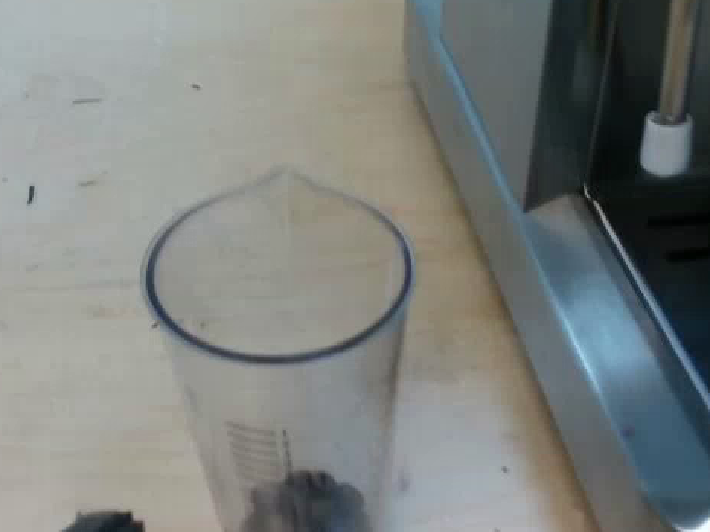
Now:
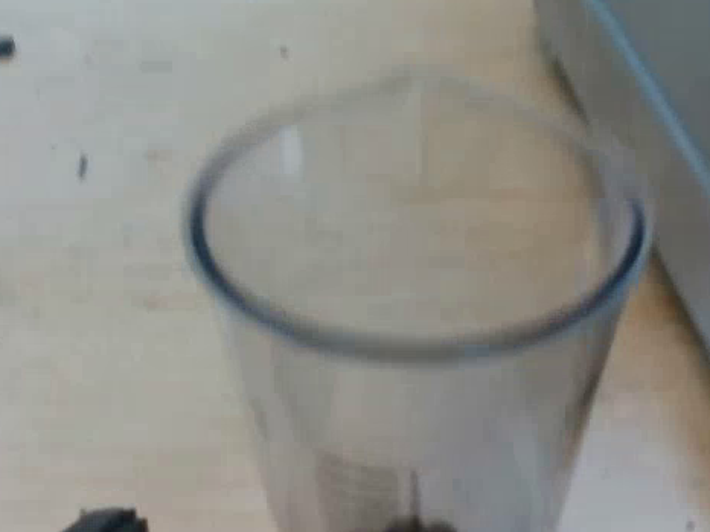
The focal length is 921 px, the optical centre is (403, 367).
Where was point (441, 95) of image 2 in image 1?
[330, 125]
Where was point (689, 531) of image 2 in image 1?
[505, 473]
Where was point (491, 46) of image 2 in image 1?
[372, 79]
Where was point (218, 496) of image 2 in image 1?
[161, 463]
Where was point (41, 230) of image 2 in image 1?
[1, 253]
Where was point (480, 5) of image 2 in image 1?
[364, 40]
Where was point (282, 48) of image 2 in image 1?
[195, 82]
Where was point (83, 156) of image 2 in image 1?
[31, 186]
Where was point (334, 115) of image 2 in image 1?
[241, 144]
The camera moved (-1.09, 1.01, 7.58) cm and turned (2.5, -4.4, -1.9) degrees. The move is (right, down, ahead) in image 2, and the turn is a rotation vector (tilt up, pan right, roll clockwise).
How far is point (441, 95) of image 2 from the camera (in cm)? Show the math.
Same point in image 1: (330, 125)
Lens distortion: small
Without the rotation = (330, 125) rotated by (-2.5, 4.4, 1.9) degrees = (409, 167)
Parallax in y = 167 - 95 = 72 px
Pixels from centre = 167 - 367 = -200 px
Depth = (focal length · move down - pixels from centre · move ahead) / parallax = (921 · 1.01 - (-200) · 7.58) / 72 = (930.21 - (-1516)) / 72 = 2446.21 / 72 = 34.0 cm
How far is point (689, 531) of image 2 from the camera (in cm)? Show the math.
Same point in image 1: (505, 473)
Lens distortion: small
Without the rotation = (505, 473) rotated by (-2.5, 4.4, 1.9) degrees = (574, 520)
Parallax in x = 574 - 689 = -115 px
Pixels from centre = 574 - 403 = 171 px
Depth = (focal length · move right - pixels from centre · move ahead) / parallax = (921 · (-1.09) - 171 · 7.58) / (-115) = (-1003.89 - 1296.18) / (-115) = -2300.07 / (-115) = 20.0 cm
